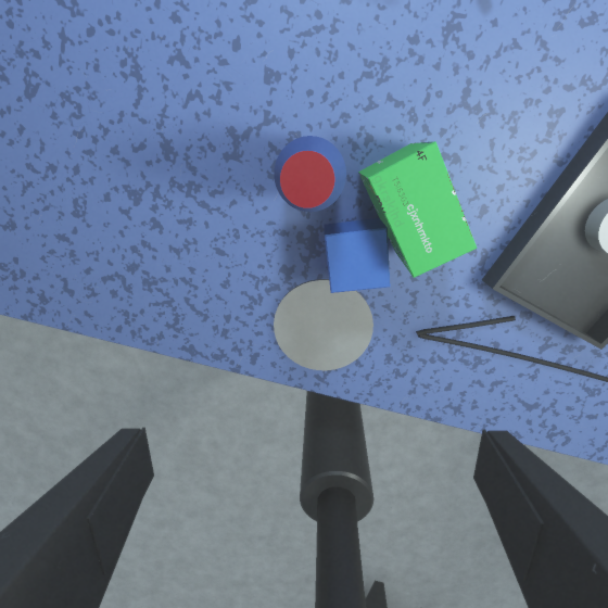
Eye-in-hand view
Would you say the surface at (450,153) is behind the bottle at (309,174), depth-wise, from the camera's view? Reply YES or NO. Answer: YES
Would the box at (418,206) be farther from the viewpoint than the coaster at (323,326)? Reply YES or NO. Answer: NO
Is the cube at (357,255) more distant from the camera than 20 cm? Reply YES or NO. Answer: YES
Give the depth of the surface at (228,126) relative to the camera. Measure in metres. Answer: 0.339 m
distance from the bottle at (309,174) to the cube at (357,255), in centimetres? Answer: 12.4 cm
